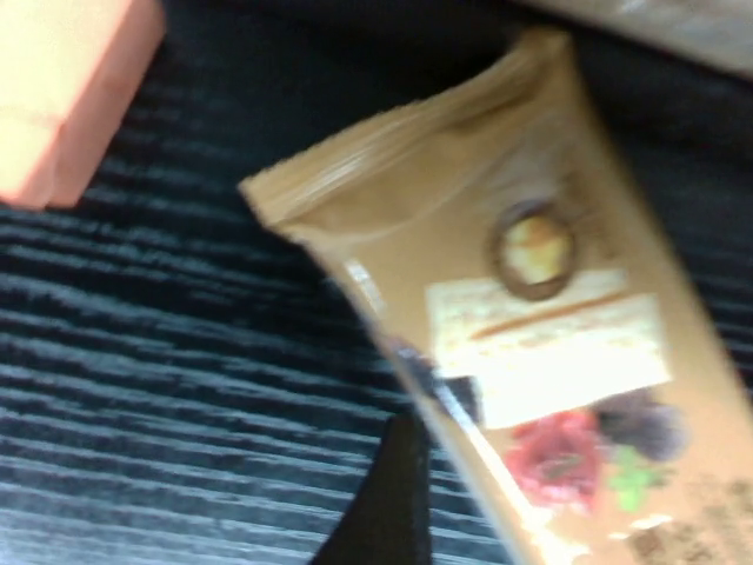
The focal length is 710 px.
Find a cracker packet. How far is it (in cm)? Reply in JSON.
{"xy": [477, 218], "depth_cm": 11.9}
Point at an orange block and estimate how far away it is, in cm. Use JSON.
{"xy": [74, 55], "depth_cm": 8.6}
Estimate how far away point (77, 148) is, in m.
0.102
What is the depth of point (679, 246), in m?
0.144
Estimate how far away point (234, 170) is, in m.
0.125
